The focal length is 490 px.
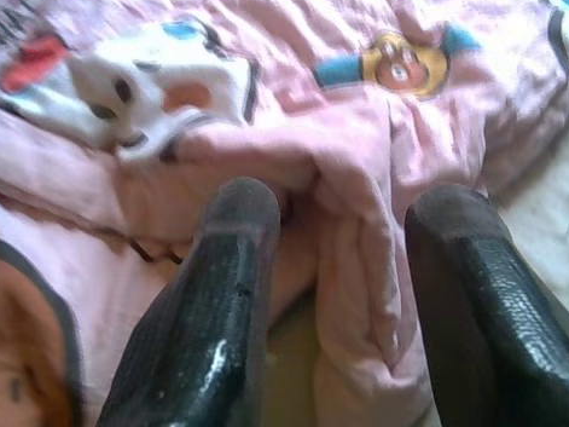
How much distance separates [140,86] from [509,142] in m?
0.257

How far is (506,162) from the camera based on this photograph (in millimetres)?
347

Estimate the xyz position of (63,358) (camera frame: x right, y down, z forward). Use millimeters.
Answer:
(-115, 75, 264)

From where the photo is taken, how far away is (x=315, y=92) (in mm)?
347

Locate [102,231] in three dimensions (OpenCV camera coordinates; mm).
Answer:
(-114, 11, 311)

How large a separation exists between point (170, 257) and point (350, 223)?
0.377 ft

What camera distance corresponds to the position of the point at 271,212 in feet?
0.309

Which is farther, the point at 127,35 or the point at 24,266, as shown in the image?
the point at 127,35

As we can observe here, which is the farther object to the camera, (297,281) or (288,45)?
(288,45)

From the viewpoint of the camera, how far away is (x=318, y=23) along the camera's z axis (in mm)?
398

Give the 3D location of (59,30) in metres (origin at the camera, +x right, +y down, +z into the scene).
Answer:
(-0.187, -0.152, 0.405)

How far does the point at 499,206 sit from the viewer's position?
1.179 ft

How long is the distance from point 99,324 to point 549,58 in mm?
365

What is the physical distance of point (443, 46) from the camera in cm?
37.3

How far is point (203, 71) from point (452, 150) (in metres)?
0.175

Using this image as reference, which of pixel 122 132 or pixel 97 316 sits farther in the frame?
pixel 122 132

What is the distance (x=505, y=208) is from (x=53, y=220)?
312 mm

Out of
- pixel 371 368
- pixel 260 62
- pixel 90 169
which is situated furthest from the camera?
pixel 260 62

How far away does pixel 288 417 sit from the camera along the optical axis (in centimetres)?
29.9

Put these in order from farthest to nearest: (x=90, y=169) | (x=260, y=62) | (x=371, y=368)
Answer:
1. (x=260, y=62)
2. (x=90, y=169)
3. (x=371, y=368)

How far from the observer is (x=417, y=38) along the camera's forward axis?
38.5 centimetres

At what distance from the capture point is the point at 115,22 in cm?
41.1

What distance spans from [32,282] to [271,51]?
0.768ft
